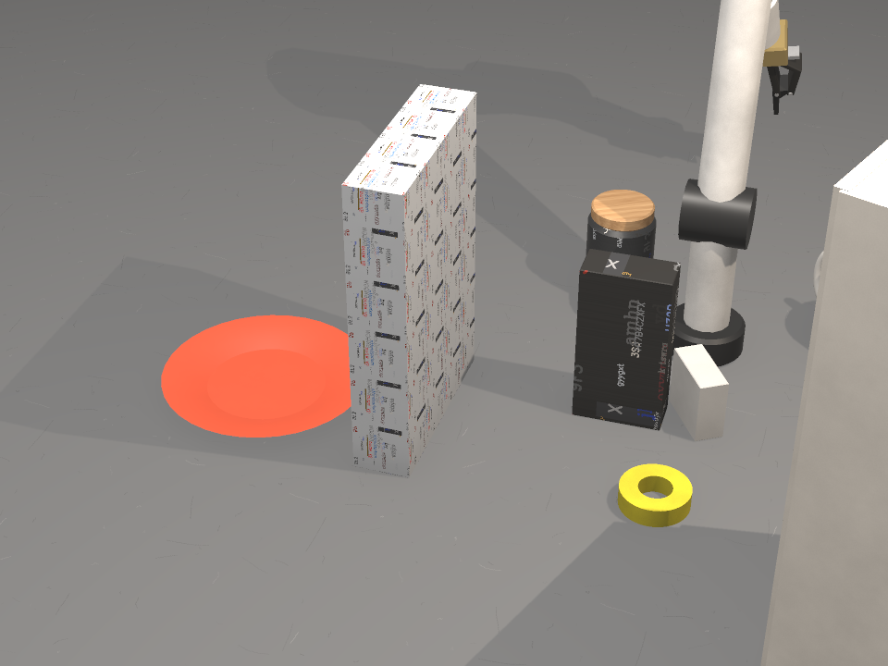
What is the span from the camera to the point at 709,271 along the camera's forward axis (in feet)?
5.328

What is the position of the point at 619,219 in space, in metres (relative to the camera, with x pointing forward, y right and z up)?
(1.699, 0.182, 0.118)

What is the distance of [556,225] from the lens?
1.907 metres

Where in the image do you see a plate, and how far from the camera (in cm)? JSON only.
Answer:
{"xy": [260, 376], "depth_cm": 165.6}

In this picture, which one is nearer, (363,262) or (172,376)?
(363,262)

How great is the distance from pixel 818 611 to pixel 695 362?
0.424m

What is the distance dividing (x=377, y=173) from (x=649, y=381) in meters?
0.355

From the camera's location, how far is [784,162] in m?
2.031

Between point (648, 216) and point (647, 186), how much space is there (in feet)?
0.926

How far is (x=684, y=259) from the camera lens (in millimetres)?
1845

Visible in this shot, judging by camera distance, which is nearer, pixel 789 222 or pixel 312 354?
pixel 312 354

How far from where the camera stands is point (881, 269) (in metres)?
1.018

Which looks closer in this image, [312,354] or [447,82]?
[312,354]

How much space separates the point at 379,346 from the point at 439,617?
0.245 meters

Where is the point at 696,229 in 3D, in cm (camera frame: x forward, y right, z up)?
(159.5, 24.6, 10.0)

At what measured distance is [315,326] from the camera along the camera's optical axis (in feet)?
5.611

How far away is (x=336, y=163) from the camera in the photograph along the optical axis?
203.1cm

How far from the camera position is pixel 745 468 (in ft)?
5.057
